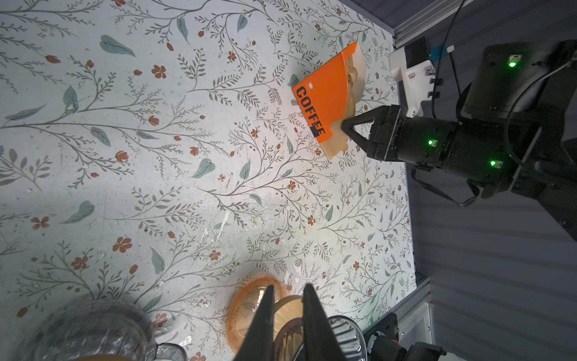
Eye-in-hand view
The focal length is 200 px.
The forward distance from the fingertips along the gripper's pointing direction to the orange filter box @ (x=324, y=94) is 11.6 in.
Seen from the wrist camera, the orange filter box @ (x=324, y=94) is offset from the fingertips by 2.5 in to the right.
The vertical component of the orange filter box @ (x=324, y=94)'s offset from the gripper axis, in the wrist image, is 2.3 in up.
